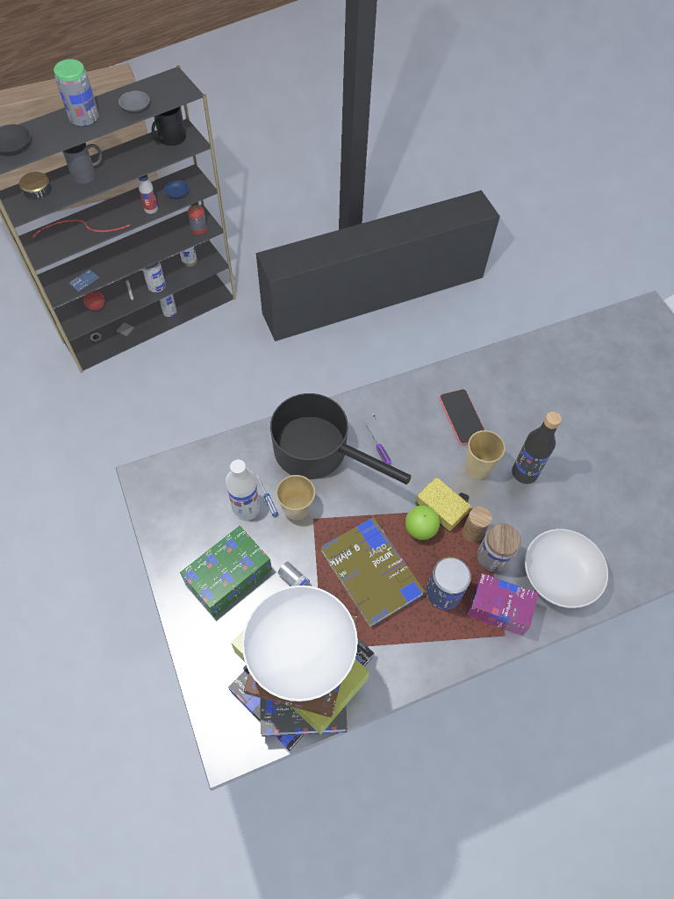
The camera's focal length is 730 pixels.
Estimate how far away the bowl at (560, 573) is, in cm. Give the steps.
True span ≈ 16.1 cm
Edge pixels: (540, 594), (592, 542)
Apparent span = √((592 - 540)² + (594 - 542)²) = 74 px
Depth = focal length × true span / apparent span = 730 × 16.1 / 74 = 158.8 cm
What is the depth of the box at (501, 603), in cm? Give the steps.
True span ≈ 12.0 cm
Edge pixels: (473, 593), (532, 615)
Apparent span = √((532 - 473)² + (615 - 593)²) = 63 px
Depth = focal length × true span / apparent span = 730 × 12.0 / 63 = 139.0 cm
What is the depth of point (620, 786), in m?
2.056
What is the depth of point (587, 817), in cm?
201.5
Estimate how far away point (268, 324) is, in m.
2.788
